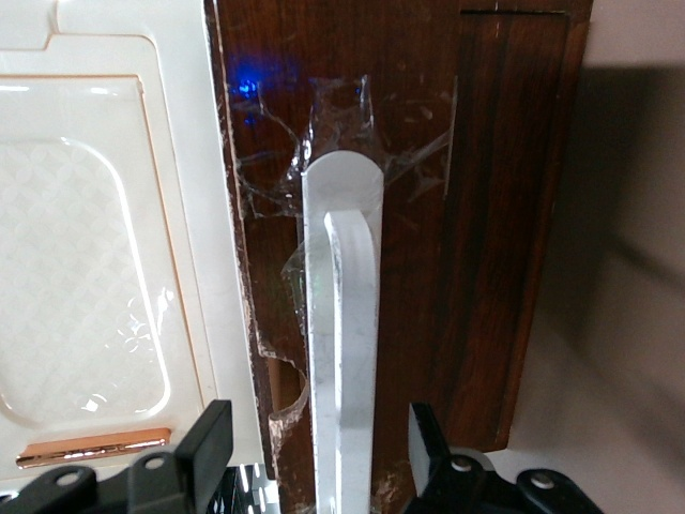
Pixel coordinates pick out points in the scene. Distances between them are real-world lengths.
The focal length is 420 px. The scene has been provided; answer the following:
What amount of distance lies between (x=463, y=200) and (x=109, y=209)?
0.716ft

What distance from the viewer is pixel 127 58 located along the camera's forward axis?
219 millimetres

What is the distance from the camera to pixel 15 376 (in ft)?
0.933

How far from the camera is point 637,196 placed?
0.680 feet

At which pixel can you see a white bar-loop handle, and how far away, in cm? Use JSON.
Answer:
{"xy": [343, 322], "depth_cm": 14.2}

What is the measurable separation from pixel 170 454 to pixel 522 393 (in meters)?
0.296

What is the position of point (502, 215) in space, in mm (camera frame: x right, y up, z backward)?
(102, 31, -271)

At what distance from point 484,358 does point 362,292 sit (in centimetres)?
21.5

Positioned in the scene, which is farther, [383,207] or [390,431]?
[390,431]

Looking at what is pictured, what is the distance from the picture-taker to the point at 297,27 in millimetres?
133

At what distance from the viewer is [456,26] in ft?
0.458

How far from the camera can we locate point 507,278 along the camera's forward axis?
0.292 m

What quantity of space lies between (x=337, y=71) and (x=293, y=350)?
0.116m

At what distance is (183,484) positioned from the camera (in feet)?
0.331

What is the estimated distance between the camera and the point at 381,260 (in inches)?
6.92

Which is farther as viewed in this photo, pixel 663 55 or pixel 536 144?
pixel 536 144

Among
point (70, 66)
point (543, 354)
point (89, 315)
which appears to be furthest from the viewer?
point (543, 354)

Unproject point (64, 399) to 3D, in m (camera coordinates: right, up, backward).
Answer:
(-0.202, -0.098, -0.296)
